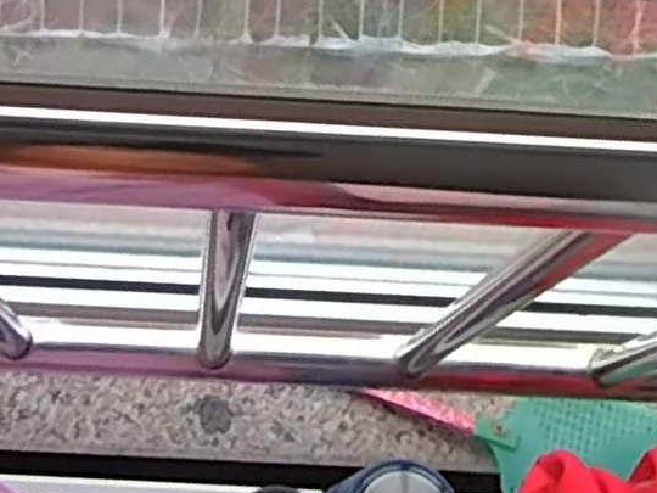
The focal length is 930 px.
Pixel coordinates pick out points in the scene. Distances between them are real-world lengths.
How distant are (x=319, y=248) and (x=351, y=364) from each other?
0.152m

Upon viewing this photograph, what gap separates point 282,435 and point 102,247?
20.1 centimetres

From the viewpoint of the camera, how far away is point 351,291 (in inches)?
28.33

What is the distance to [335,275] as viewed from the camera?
72.9 centimetres

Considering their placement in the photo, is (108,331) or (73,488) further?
(73,488)

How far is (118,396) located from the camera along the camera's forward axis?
27.83 inches

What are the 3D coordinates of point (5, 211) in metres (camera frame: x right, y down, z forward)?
(-0.263, -0.029, 0.731)

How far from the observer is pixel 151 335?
610 millimetres

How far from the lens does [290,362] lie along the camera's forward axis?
2.014ft

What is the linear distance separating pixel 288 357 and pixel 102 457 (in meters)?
0.184

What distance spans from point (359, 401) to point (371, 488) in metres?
0.233

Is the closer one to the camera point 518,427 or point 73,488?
point 73,488

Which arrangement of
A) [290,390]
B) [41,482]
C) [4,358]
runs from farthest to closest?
[290,390] → [41,482] → [4,358]

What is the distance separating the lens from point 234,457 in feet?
2.322

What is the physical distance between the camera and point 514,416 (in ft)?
2.434

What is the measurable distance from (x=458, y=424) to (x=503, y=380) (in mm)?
106

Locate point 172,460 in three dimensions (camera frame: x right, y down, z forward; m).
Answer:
(-0.119, 0.163, 0.696)

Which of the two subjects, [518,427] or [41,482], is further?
[518,427]

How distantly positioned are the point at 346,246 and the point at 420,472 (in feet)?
0.831

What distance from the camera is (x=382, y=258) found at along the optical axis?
0.743 m

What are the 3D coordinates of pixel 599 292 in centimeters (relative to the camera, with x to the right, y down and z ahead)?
(20.8, 3.6, 74.6)

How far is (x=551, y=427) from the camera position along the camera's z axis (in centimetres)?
74.0

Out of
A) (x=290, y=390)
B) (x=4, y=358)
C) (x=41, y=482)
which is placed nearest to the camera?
(x=4, y=358)
